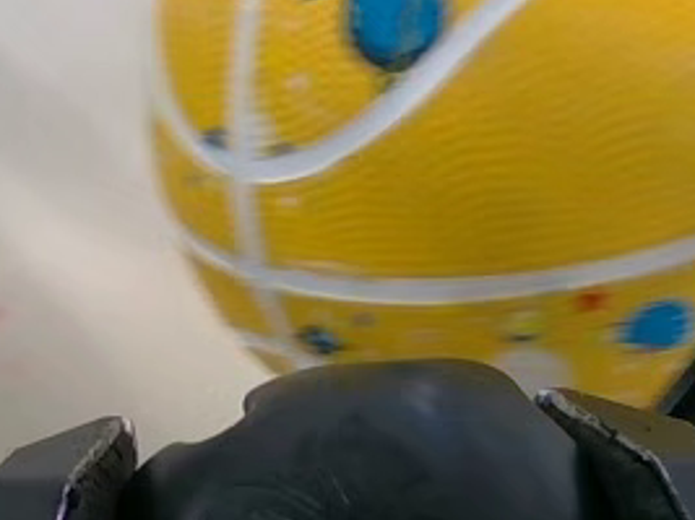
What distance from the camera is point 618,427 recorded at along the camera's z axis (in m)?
0.084

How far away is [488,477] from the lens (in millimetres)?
76

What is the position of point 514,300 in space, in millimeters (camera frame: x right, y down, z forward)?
(32, 8, 205)

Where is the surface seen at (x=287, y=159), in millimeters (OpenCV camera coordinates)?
(-12, -19, 206)

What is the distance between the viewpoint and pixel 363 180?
7.90 inches

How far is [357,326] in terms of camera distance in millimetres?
214

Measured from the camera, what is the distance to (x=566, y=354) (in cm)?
21.4

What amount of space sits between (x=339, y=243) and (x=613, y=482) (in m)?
0.130

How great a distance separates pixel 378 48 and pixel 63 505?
13.9 cm

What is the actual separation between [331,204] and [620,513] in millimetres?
132

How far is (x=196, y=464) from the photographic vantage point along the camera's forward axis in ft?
0.268

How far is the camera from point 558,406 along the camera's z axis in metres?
0.092

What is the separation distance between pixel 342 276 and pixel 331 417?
128 millimetres

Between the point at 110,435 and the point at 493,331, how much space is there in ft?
0.436

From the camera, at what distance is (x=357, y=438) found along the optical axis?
7.9cm

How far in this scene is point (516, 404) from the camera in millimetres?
86

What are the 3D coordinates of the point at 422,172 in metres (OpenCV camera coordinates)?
(0.014, -0.016, 0.197)
